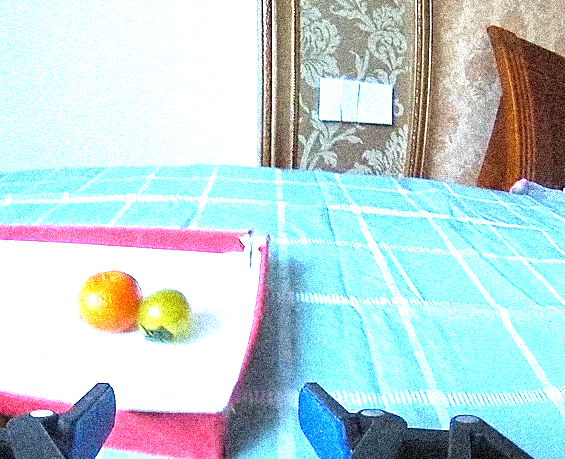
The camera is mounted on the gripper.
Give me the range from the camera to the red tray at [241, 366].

19.5 centimeters.

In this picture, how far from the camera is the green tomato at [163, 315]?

23.5 centimeters.

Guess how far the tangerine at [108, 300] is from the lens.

24.0 centimeters.

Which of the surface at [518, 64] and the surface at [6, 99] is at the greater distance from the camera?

The surface at [518, 64].

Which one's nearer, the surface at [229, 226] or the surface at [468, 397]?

The surface at [468, 397].

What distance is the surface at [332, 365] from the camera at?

24.3 centimeters.

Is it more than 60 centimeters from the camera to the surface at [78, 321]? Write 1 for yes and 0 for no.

0

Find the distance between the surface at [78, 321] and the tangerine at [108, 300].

4.0 centimeters.

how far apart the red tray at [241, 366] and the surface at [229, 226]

25.0 centimeters.

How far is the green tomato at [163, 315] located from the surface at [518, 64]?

110.4 centimeters.

